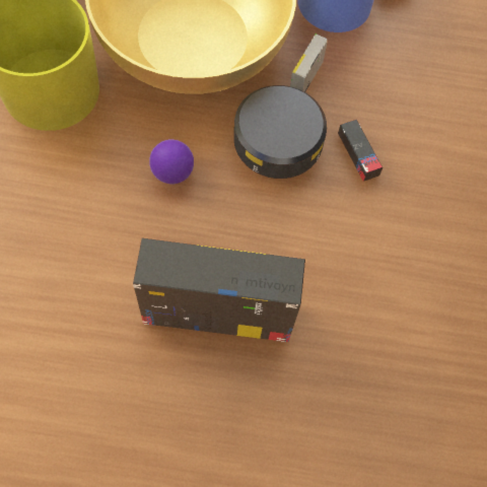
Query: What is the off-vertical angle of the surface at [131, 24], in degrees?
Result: Approximately 56 deg
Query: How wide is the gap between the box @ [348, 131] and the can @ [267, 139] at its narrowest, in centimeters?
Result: Approximately 1.6 cm
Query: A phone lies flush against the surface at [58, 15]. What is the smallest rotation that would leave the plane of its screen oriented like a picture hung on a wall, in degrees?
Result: Approximately 1 deg
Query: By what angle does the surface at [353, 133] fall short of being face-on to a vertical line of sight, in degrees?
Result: Approximately 1 deg
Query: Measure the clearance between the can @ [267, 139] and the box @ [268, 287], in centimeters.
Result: Approximately 11.6 cm
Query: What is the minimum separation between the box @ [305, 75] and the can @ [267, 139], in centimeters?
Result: Approximately 1.0 cm
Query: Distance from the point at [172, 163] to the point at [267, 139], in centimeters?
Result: Approximately 8.8 cm
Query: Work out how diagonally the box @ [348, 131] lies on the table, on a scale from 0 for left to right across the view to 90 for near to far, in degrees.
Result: Approximately 68 deg
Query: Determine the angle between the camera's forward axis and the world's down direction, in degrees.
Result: Approximately 24 deg
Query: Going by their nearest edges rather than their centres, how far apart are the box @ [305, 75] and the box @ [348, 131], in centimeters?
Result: Approximately 5.1 cm
